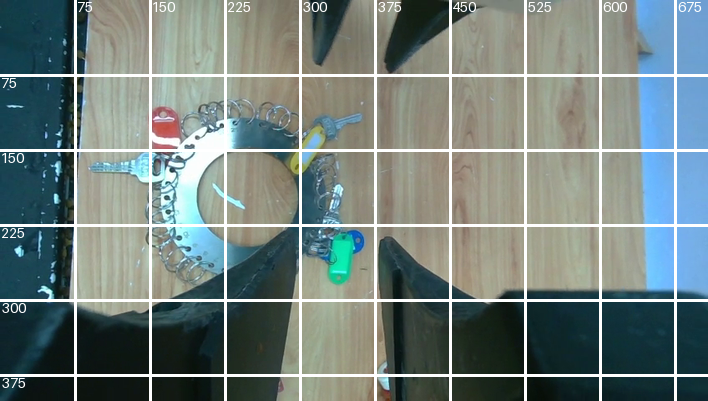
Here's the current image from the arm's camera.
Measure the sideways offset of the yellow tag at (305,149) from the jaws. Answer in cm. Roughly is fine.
Close to 3 centimeters left.
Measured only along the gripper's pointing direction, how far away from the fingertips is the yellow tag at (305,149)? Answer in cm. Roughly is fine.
16 centimeters from the fingertips.
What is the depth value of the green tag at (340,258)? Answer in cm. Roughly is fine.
Looks like 34 centimeters.
